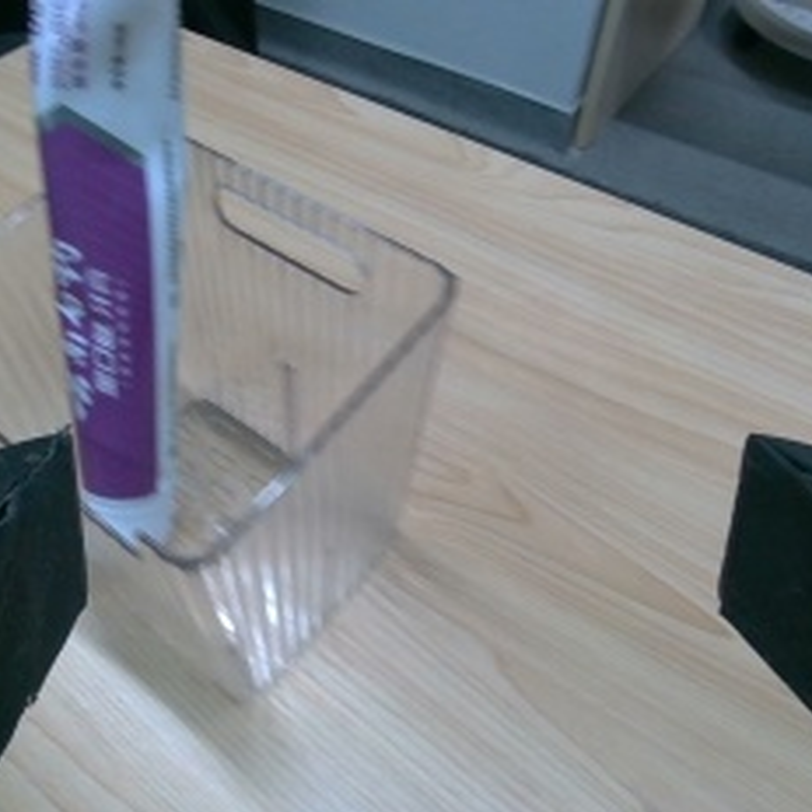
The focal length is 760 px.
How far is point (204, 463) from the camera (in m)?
0.28
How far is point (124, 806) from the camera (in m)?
0.21
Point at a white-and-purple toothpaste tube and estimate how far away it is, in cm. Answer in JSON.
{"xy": [106, 43], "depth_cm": 18.1}
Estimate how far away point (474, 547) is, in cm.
26.1
